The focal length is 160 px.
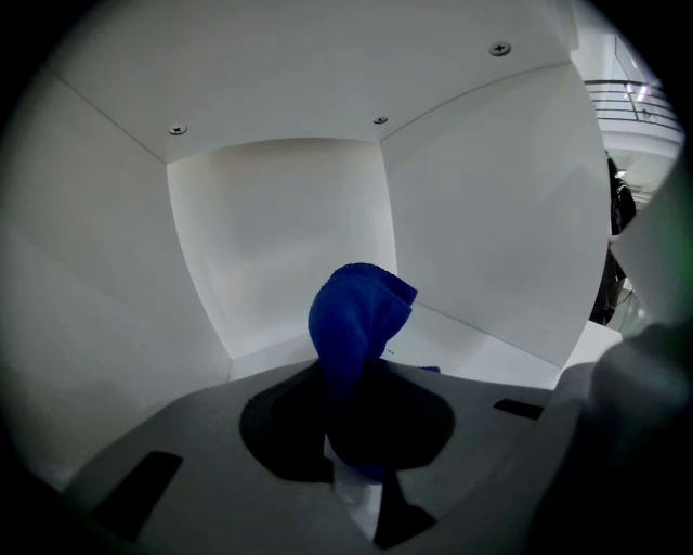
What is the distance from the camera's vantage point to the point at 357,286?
0.344 ft

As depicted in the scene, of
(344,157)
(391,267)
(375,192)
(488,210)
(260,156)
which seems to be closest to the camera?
(488,210)

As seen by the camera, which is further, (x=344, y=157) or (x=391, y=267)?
(x=391, y=267)

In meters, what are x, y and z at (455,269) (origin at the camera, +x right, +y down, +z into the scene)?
(0.118, -0.010, 0.156)

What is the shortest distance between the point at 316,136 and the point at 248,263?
0.163 metres

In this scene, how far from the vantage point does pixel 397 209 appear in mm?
204

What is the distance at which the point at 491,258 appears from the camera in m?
0.118

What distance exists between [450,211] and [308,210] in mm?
156

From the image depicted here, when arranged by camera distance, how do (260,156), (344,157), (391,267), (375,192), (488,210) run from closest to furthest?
(488,210)
(260,156)
(344,157)
(375,192)
(391,267)

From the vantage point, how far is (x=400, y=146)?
0.160 meters

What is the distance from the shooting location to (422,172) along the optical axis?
0.496 feet

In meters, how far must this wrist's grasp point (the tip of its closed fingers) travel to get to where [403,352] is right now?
0.063

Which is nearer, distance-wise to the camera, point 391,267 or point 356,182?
point 356,182

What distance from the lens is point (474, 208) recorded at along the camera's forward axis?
118 millimetres

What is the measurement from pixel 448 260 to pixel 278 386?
0.610 feet

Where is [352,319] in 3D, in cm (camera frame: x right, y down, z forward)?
(0.4, 2.4, 9.5)

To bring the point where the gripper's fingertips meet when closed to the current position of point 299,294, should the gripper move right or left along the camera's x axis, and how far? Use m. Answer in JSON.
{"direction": "left", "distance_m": 0.066}

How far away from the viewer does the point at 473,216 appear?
0.397ft

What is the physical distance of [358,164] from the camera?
0.191 meters

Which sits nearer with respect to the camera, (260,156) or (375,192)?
(260,156)

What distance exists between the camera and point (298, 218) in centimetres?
18.0

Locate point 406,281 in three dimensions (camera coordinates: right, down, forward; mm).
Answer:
(91, 3, 232)

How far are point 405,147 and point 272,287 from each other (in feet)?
0.754

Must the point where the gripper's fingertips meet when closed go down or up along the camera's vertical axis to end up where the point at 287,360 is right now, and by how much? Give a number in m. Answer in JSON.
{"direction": "down", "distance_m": 0.035}

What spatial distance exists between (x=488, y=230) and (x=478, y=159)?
6.2 cm

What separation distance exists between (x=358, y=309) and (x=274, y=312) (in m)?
0.136

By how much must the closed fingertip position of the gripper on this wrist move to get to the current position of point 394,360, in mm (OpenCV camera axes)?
(38, 22, 29)
